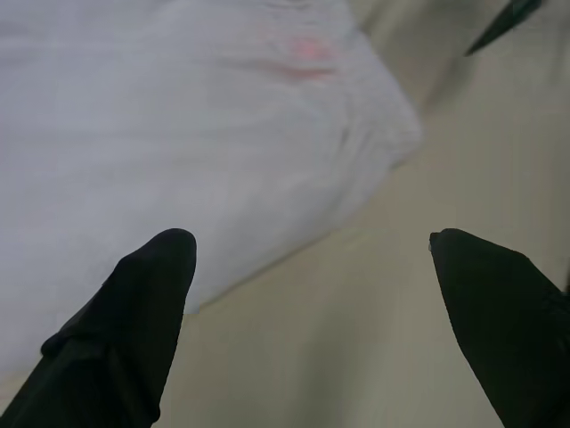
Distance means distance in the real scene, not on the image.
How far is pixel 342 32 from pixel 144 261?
28.2cm

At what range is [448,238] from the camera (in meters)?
0.09

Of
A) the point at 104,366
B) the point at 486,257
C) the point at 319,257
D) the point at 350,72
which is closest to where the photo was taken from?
the point at 104,366

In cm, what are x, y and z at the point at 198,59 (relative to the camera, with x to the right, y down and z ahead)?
(-6.8, -12.2, 27.1)

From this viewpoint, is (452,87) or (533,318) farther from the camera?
(452,87)

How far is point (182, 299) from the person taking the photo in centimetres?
8.3

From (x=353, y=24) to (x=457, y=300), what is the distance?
280 millimetres

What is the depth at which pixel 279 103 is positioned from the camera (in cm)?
24.7

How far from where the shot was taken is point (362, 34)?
11.44 inches

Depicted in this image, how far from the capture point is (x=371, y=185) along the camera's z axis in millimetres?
228

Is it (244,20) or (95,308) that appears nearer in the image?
(95,308)

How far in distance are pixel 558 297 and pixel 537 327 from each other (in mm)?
10

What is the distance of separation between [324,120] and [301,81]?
0.137 ft

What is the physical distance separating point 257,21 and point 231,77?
0.07 m

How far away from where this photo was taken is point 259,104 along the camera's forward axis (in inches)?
9.70

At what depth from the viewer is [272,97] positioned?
25.0 centimetres

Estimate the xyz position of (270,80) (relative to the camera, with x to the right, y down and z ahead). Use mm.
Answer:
(-11, -101, 260)

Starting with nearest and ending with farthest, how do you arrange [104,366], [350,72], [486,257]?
[104,366] < [486,257] < [350,72]

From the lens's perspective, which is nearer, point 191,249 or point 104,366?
point 104,366

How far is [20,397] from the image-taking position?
56mm

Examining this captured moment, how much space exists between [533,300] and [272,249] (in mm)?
146

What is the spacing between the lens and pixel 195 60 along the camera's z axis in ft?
0.89

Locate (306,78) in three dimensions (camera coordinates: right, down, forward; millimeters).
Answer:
(16, -103, 262)
